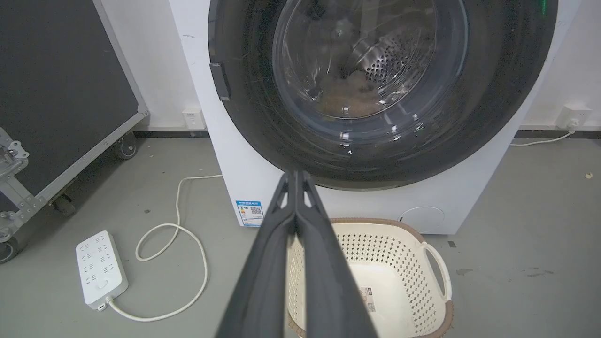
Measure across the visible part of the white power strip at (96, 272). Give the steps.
Real size ≈ 11.0 cm
Endpoints: (80, 278), (121, 264)
Apparent size = √((121 − 80)² + (278 − 264)²) = 43 px
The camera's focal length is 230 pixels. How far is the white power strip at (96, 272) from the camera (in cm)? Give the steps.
Depth = focal length × real size ÷ apparent size = 230 × 11.0 ÷ 43 = 58.8 cm
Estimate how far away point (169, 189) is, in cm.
88.9
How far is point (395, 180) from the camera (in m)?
0.46
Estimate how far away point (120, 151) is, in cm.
104.1
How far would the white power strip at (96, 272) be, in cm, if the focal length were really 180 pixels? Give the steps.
Depth = focal length × real size ÷ apparent size = 180 × 11.0 ÷ 43 = 46.0 cm
